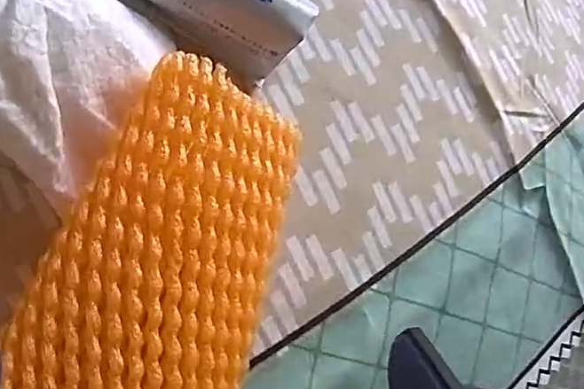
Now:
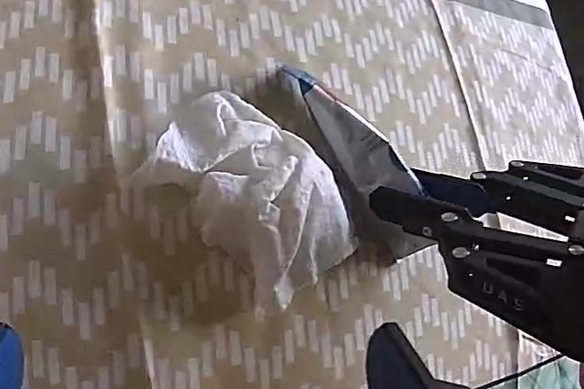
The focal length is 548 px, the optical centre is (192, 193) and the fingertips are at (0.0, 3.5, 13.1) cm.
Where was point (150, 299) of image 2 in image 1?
out of view
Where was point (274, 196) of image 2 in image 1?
out of view
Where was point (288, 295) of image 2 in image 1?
[85, 185]
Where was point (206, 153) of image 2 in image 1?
out of view
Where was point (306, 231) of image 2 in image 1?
[64, 85]
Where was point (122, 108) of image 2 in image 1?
out of view
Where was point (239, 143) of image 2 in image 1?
out of view
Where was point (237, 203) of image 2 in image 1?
out of view
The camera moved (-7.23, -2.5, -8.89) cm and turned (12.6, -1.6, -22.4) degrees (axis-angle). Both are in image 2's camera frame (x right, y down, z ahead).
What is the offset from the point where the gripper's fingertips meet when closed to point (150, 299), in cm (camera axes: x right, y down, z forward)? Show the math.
Same point in image 1: out of view, so can't triangulate
Depth ≈ 24.1 cm
Right of the camera = (x − centre x) × depth ÷ focal length = (150 − 192) × 24.1 ÷ 548 = -1.8 cm
Down from the camera = (y − centre y) × depth ÷ focal length = (299 − 193) × 24.1 ÷ 548 = 4.7 cm
Offset = (right, down, depth) − fingertips = (-1.8, 4.7, 24.1) − (0.0, 3.5, 13.1) = (-1.8, 1.2, 11.0) cm
Between the fingers? no
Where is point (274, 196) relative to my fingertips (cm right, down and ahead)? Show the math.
Same point in image 1: out of view, so can't triangulate
Depth ≈ 22.5 cm
Right of the camera = (x − centre x) × depth ÷ focal length = (274 − 192) × 22.5 ÷ 548 = 3.4 cm
Down from the camera = (y − centre y) × depth ÷ focal length = (196 − 193) × 22.5 ÷ 548 = 0.1 cm
Offset = (right, down, depth) − fingertips = (3.4, 0.1, 22.5) − (0.0, 3.5, 13.1) = (3.4, -3.4, 9.4) cm
Between the fingers? no
